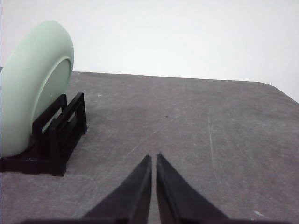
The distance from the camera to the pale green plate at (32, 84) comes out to twenty-three centimetres.
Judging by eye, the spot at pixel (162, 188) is nine centimetres from the camera.
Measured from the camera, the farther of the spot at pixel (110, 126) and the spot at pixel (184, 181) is the spot at pixel (110, 126).
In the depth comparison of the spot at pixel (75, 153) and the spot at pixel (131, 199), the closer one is the spot at pixel (131, 199).
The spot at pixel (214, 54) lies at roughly seventy centimetres from the camera.
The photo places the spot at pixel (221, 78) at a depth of seventy-four centimetres.
